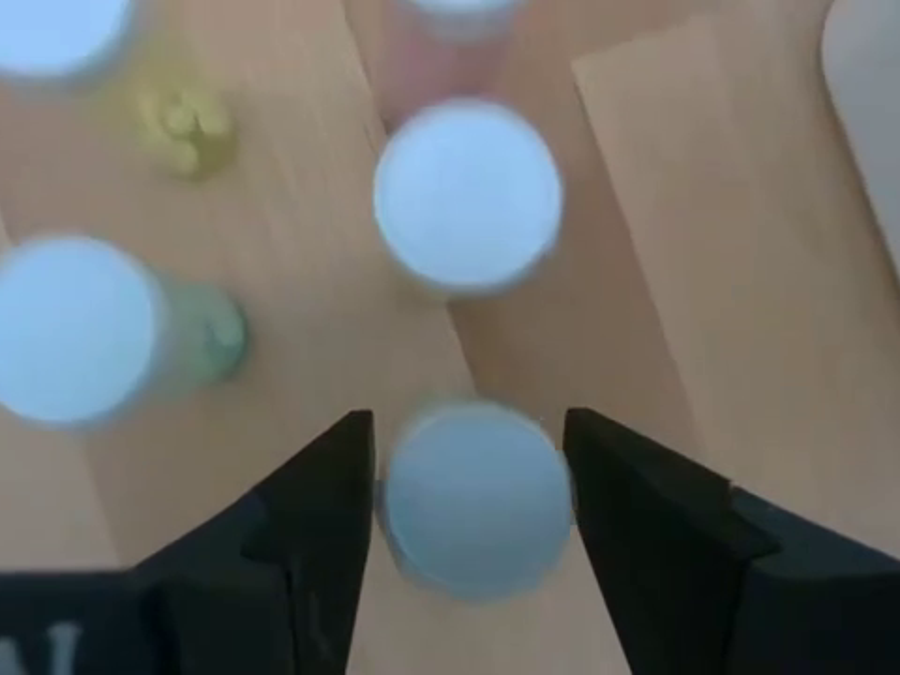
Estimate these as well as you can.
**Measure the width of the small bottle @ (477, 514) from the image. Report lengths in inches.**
1.0 in.

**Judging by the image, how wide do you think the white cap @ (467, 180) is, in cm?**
2.6 cm.

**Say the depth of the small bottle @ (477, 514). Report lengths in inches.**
3.1 in.

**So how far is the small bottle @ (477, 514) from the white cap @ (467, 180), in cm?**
4.4 cm.

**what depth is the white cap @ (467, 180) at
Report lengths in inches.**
3.2 in.

